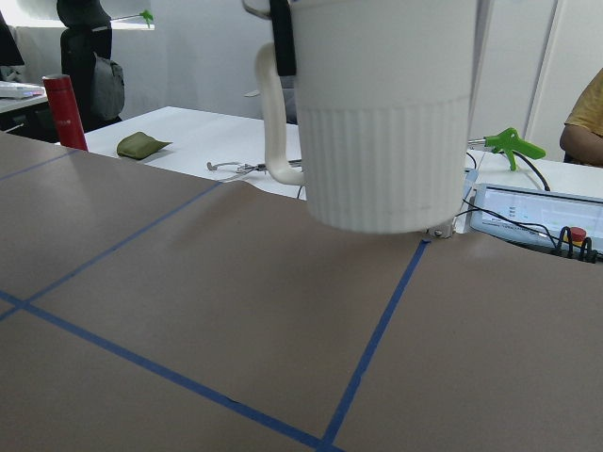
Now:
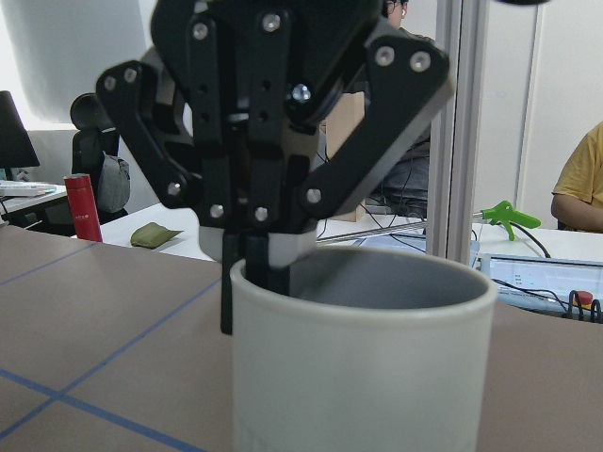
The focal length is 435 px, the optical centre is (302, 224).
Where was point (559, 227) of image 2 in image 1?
[565, 159]
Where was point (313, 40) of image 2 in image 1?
out of view
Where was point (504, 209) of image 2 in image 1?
[509, 137]
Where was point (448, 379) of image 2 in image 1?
moved
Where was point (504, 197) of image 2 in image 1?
[511, 124]
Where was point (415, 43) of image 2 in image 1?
moved
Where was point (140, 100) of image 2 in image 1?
moved
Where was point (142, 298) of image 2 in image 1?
[118, 210]
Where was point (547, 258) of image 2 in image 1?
[546, 191]
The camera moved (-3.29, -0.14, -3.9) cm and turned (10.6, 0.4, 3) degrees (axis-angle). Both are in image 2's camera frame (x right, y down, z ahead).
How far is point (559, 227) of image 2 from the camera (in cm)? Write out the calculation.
In image 1: (565, 159)
Lens distortion: small
With the camera's turn undone = (565, 159) rotated by (-10.6, -0.4, -3) degrees = (556, 227)
Parallax in x = 556 - 559 = -3 px, too small to triangulate
Depth ≈ 153.4 cm
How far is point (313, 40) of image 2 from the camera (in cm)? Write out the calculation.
In image 1: out of view, so can't triangulate
Depth ≈ 13.8 cm
